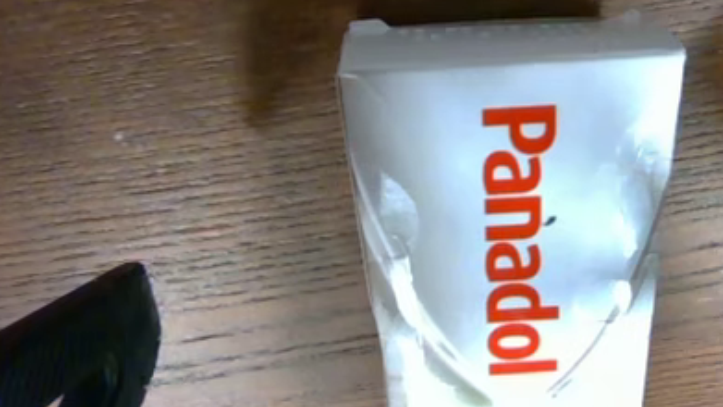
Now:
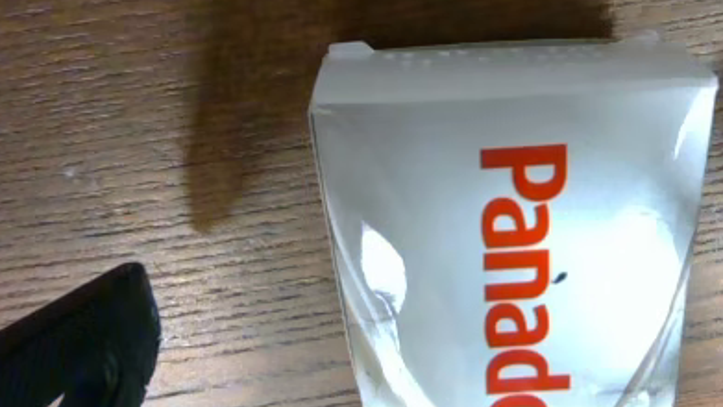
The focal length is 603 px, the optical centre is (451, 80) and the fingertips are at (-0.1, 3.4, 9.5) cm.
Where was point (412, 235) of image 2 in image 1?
[423, 183]
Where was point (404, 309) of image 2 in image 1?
[416, 247]
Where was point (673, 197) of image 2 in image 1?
[649, 152]
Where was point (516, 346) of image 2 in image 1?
[513, 281]
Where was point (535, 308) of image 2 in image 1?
[529, 247]
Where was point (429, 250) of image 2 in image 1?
[438, 196]
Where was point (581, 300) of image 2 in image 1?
[568, 241]
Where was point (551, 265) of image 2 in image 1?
[543, 209]
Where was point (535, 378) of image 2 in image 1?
[528, 308]
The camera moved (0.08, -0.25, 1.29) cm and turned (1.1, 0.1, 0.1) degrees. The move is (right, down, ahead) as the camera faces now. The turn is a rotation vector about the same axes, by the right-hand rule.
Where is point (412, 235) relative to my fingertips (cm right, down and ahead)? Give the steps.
Same point in image 1: (423, 183)
Lens distortion: small
Corrected for the turn = (423, 183) rotated by (-1.1, -0.1, -0.1) degrees = (422, 195)
Shift in y = 195 - 235 = -40 px
Pixels from centre = 195 - 80 = 115 px
Depth = (focal length · move down - pixels from centre · move ahead) / shift = (603 · (-0.25) - 115 · 1.29) / (-40) = (-150.75 - 148.35) / (-40) = -299.1 / (-40) = 7.5 cm
Right of the camera = (x - centre x) · depth / focal length = (412 - 451) · 7.5 / 603 = -0.5 cm
Down from the camera = (y - centre y) · depth / focal length = (235 - 80) · 7.5 / 603 = 1.9 cm
From the fingertips = (right, down, depth) - fingertips = (-0.5, 1.9, 7.5) - (-0.1, 3.4, 9.5) = (-0.4, -1.5, -2.0) cm
Would the fingertips close on that exact spot? no
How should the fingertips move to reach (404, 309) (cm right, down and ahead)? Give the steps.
Same point in image 1: (416, 247)
Lens distortion: small
Corrected for the turn = (416, 247) rotated by (-1.1, -0.1, -0.1) degrees = (415, 260)
Shift in y = 260 - 309 = -49 px
Pixels from centre = 260 - 80 = 180 px
Depth = (focal length · move down - pixels from centre · move ahead) / shift = (603 · (-0.25) - 180 · 1.29) / (-49) = (-150.75 - 232.2) / (-49) = -382.95 / (-49) = 7.8 cm
Right of the camera = (x - centre x) · depth / focal length = (404 - 451) · 7.8 / 603 = -0.6 cm
Down from the camera = (y - centre y) · depth / focal length = (309 - 80) · 7.8 / 603 = 3.0 cm
From the fingertips = (right, down, depth) - fingertips = (-0.6, 3.0, 7.8) - (-0.1, 3.4, 9.5) = (-0.5, -0.4, -1.7) cm
Would the fingertips close on that exact spot? maybe
